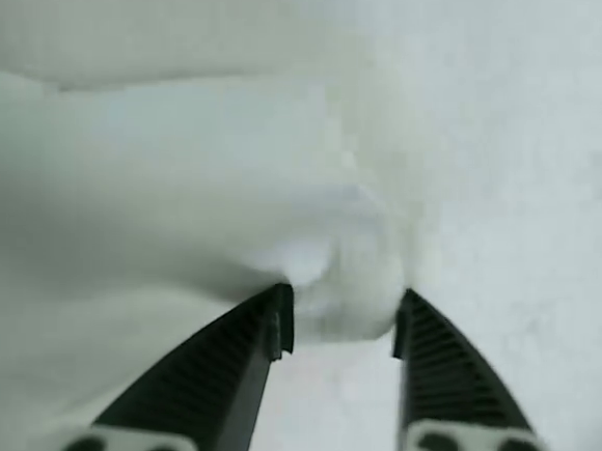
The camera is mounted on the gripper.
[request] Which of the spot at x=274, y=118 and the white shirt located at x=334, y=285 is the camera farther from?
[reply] The white shirt located at x=334, y=285.
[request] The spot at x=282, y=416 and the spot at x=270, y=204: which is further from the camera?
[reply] The farther one is the spot at x=282, y=416.
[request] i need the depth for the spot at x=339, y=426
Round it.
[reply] 0.15 m, roughly.
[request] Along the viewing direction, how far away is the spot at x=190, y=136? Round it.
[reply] The camera is 0.11 m from the spot at x=190, y=136.
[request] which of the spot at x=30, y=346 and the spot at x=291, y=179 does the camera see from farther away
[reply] Farther: the spot at x=30, y=346
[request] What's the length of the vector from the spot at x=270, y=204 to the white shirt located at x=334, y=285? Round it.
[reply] I get 0.03 m.
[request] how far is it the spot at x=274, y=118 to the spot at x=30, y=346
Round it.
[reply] That's roughly 0.10 m.
